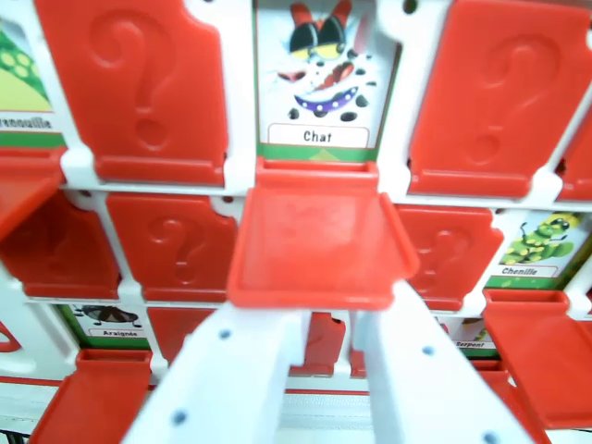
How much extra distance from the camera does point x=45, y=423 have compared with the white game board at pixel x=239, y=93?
4 cm
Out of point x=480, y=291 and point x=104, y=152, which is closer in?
point x=104, y=152
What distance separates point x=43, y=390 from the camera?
12 cm
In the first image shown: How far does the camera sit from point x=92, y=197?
7 cm
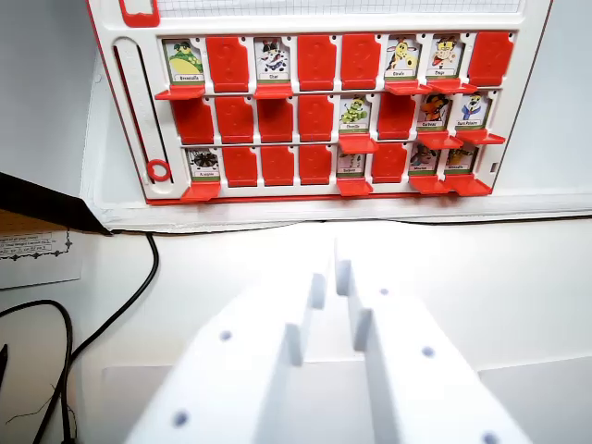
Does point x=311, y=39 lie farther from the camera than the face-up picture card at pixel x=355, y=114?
nope
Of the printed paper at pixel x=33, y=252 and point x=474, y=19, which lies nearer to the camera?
point x=474, y=19
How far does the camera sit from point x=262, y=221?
29 cm
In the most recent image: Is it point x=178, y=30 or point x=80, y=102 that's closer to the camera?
point x=178, y=30
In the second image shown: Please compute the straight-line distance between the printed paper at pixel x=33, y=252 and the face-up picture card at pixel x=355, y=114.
31 cm
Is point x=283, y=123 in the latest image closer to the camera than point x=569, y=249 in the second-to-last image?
nope
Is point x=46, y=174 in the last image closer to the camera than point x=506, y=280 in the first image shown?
nope
